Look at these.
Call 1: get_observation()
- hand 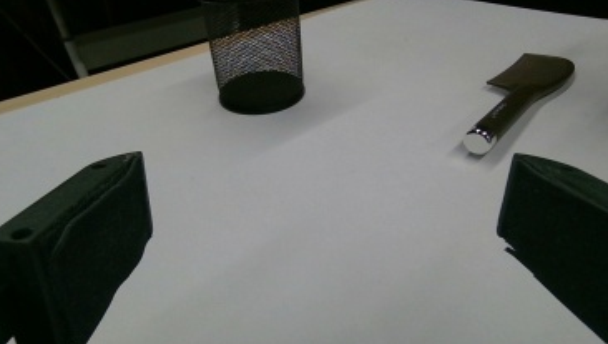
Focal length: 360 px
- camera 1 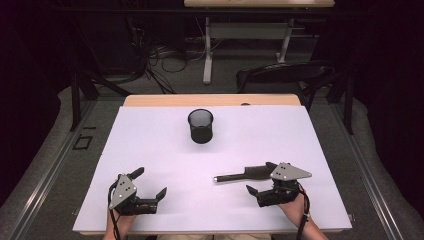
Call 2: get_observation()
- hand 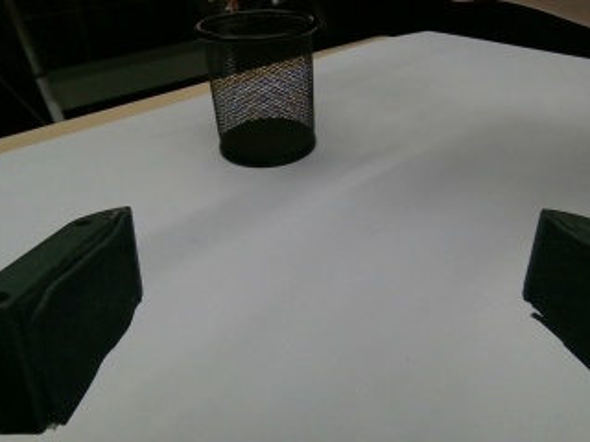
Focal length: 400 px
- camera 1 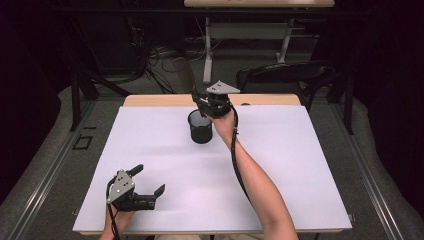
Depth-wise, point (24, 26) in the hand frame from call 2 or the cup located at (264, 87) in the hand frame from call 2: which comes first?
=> the cup located at (264, 87) in the hand frame from call 2
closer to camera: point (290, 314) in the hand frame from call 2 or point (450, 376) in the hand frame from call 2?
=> point (450, 376) in the hand frame from call 2
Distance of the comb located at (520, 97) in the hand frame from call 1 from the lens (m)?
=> 0.29 m
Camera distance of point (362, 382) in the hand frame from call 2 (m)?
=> 0.17 m
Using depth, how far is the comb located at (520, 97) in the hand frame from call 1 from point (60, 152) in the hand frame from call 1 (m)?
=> 0.38 m
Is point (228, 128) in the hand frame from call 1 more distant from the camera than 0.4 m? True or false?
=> false
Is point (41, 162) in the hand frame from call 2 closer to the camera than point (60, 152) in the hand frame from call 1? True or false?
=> false
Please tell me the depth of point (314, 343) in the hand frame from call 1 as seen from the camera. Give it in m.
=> 0.16 m
